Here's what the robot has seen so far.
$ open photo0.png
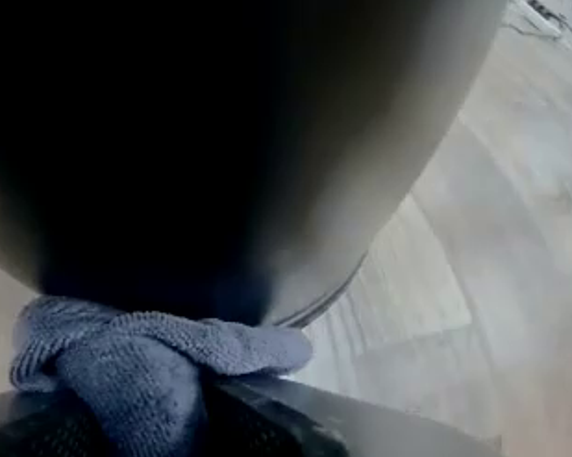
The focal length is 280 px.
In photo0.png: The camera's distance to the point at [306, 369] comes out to 119 millimeters.
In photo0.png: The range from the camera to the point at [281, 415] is 68 millimeters.
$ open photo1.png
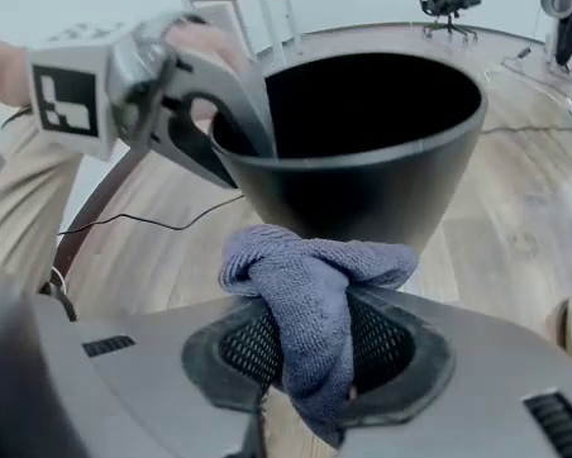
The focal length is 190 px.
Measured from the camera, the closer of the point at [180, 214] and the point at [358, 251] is the point at [358, 251].
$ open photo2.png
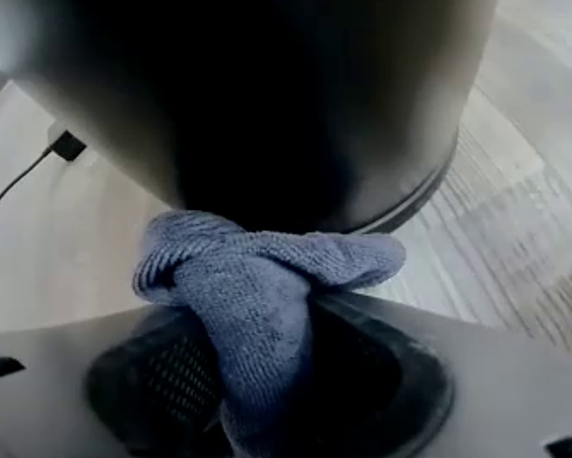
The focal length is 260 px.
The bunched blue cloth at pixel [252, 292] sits 80 millimeters from the camera.
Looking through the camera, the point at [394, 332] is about 74 millimeters away.
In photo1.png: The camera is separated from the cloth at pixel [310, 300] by 78 millimeters.
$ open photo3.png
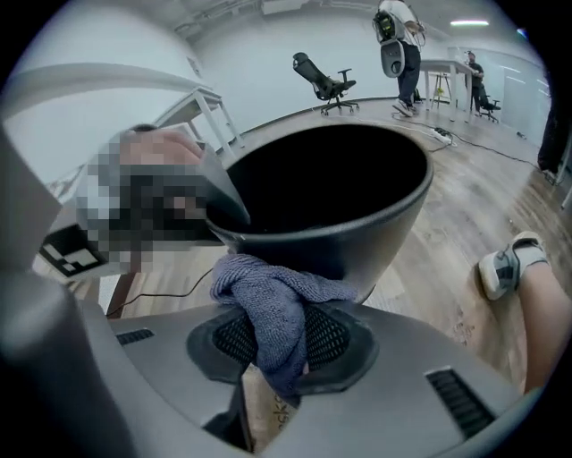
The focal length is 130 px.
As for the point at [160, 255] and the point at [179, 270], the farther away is the point at [160, 255].
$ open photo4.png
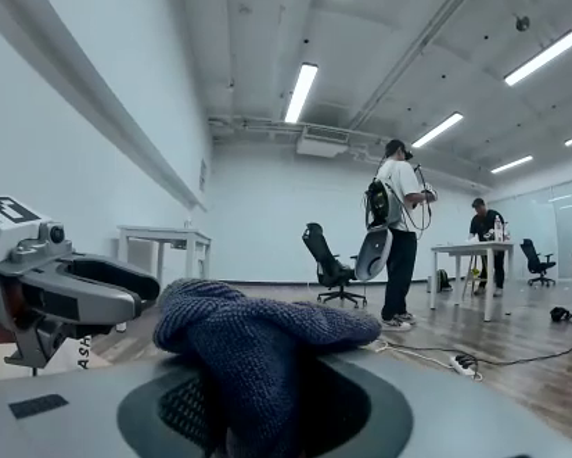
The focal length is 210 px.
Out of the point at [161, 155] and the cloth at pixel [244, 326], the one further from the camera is the point at [161, 155].
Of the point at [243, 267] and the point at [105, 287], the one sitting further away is the point at [243, 267].
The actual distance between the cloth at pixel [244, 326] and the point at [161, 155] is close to 2164 millimeters.
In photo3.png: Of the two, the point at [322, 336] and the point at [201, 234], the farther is the point at [201, 234].
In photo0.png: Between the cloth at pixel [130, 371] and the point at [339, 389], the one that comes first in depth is the cloth at pixel [130, 371].
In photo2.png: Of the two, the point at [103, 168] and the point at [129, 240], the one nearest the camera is the point at [129, 240].
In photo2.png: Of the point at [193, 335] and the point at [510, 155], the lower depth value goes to the point at [193, 335].
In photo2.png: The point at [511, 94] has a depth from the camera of 131 millimeters.
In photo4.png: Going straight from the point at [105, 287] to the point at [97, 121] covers 1551 millimeters.
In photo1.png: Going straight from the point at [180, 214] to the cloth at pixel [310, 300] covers 526 millimeters.
